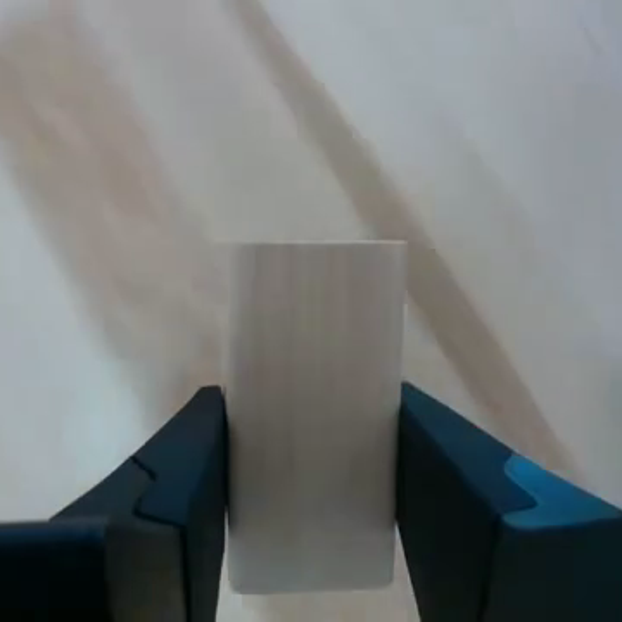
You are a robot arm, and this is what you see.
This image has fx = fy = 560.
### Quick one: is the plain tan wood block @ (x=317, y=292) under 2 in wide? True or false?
true

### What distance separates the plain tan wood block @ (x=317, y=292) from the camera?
It's about 0.090 m away.

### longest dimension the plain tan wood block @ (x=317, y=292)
0.058 m, roughly.

